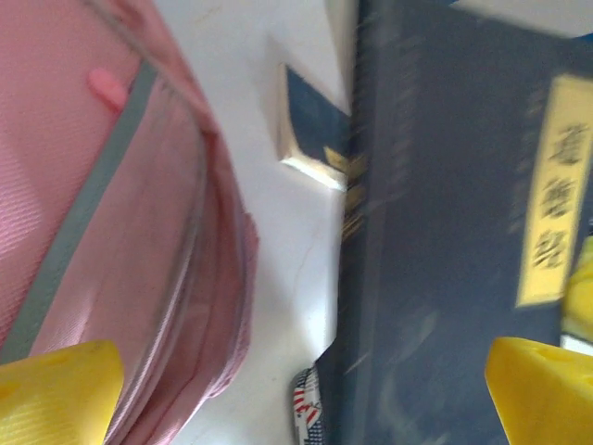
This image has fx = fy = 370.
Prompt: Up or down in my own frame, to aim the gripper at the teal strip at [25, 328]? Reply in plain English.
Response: To aim directly at the teal strip at [25, 328], the end effector must shift, in its own frame, down.

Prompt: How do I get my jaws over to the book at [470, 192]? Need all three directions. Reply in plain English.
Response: For the tool tip to get to the book at [470, 192], move it 2.4 inches to the right, 1.0 inches up and 2.1 inches forward.

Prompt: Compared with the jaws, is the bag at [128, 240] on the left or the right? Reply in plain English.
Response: With the gripper as reference, the bag at [128, 240] sits to the left.

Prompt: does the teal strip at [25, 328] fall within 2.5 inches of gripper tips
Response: No.

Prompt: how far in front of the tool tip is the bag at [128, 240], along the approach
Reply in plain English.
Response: The fingertips would draw level with the bag at [128, 240] after a forward move of 3.3 inches.

